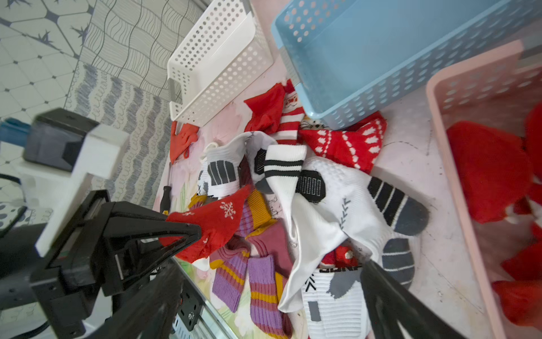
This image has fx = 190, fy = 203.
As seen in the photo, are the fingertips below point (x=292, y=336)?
no
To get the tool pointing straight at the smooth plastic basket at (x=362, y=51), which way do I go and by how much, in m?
right by 0.150 meters / up by 0.105 meters
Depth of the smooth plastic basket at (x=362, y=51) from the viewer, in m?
0.307 meters
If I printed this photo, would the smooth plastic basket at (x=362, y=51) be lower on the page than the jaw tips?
no
